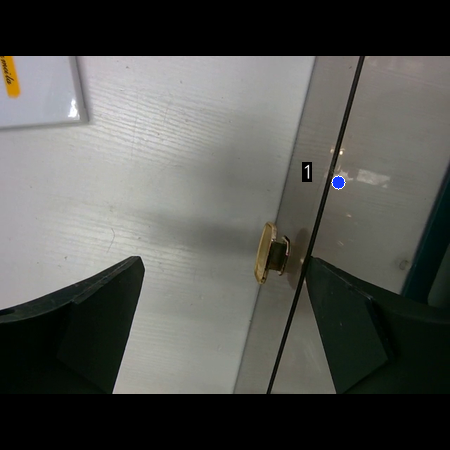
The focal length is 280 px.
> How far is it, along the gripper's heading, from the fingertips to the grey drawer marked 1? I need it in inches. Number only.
3.1
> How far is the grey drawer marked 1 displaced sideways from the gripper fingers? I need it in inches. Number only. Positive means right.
3.4
